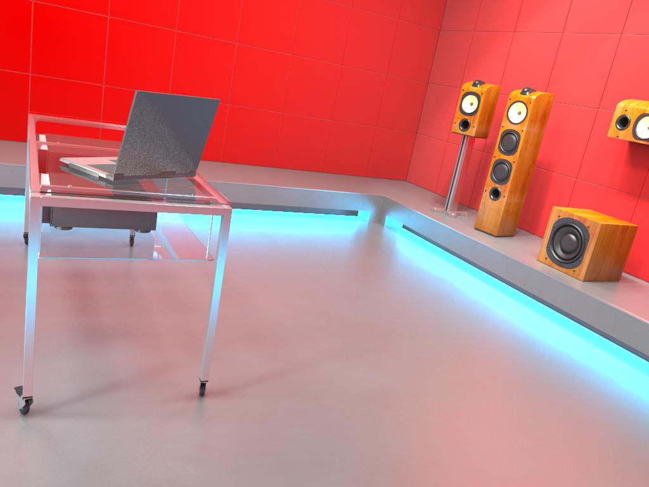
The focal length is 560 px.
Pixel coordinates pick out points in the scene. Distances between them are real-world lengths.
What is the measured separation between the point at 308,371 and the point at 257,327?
0.40 metres

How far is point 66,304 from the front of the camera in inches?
94.0

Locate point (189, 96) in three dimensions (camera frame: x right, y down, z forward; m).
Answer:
(-0.42, -0.45, 1.74)

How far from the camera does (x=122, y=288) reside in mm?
2645

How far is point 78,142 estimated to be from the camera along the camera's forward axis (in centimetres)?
221

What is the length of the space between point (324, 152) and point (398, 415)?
363 centimetres

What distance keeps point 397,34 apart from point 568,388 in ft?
12.6

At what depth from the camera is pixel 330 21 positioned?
4.95m

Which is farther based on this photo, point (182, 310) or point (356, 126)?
point (356, 126)

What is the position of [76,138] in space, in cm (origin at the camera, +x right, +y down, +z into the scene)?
(-101, -43, 228)

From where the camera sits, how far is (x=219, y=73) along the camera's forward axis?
4.67 metres

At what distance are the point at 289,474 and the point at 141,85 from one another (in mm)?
3645

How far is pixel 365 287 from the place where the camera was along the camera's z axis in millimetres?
3268

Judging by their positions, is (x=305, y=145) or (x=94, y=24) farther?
(x=305, y=145)

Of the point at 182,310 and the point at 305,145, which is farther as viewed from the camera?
the point at 305,145

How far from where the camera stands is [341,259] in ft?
12.1

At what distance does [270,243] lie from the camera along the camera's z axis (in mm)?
3747

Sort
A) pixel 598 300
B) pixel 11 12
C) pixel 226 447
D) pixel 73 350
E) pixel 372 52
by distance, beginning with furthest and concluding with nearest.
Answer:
pixel 372 52 → pixel 11 12 → pixel 598 300 → pixel 73 350 → pixel 226 447

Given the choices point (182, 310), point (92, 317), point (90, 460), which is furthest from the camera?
point (182, 310)

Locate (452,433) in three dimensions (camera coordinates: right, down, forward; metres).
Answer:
(0.45, 0.67, 1.99)

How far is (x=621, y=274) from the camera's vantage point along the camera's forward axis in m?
3.46

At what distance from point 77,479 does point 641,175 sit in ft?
11.9

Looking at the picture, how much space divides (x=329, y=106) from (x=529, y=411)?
3626mm
